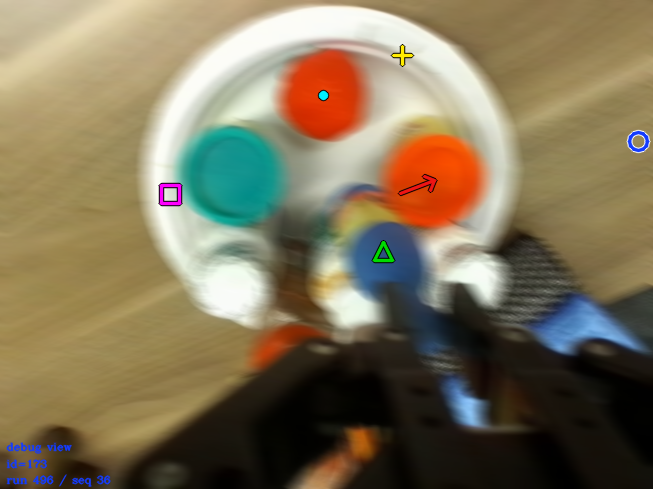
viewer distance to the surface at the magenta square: 11.6 inches
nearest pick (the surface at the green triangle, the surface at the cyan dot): the surface at the green triangle
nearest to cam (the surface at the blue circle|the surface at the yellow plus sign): the surface at the yellow plus sign
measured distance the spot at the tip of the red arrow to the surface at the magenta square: 6.0 inches
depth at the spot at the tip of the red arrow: 10.3 inches
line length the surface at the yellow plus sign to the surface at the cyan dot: 2.0 inches
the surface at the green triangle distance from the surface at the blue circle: 8.8 inches
